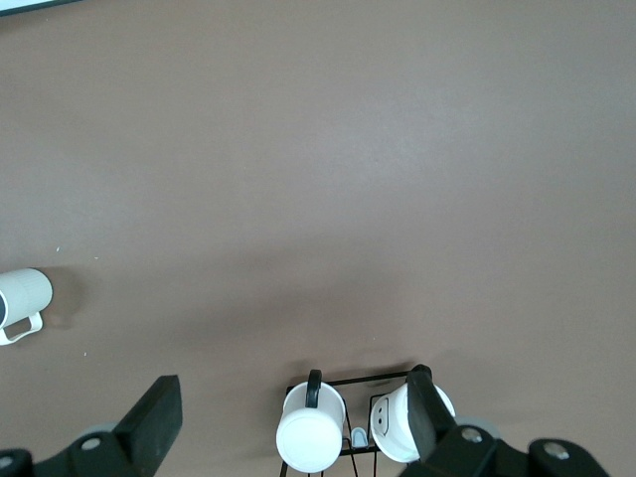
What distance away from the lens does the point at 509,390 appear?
0.62 metres

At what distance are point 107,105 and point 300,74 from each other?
304 mm

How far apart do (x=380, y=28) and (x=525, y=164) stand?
0.971 ft

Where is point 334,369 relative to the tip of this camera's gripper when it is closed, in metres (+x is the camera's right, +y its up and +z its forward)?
(0.034, -0.153, 0.470)

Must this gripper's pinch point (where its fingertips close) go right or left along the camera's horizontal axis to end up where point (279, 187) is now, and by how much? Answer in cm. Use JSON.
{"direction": "left", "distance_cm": 5.2}

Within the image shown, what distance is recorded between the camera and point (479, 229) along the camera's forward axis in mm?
592

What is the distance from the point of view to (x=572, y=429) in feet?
2.06

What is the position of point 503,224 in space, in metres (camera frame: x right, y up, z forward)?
(0.281, 0.025, 0.589)

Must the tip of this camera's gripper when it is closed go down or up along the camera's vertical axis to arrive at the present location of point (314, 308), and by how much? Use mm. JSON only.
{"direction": "down", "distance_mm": 51}

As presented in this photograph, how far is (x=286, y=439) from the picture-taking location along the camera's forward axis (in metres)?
0.50

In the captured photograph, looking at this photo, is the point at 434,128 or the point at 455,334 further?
the point at 455,334

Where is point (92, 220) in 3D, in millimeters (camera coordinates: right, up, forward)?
(-369, 32, 619)

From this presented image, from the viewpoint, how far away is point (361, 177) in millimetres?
590

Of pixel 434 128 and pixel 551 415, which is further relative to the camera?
pixel 551 415

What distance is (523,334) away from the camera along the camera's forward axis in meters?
0.61

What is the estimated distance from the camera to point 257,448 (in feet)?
2.16

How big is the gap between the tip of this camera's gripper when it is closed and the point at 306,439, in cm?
38.7

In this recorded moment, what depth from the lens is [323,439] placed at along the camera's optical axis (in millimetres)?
495

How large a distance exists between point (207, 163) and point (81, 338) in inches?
14.57

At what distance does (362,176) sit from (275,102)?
172mm

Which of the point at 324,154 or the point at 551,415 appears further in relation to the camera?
the point at 551,415

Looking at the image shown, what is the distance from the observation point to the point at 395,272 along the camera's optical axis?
23.92 inches

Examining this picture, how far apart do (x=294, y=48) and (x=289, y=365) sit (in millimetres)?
497

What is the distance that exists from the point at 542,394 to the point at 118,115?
2.658ft

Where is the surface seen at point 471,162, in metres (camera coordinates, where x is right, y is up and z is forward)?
(0.228, 0.117, 0.579)
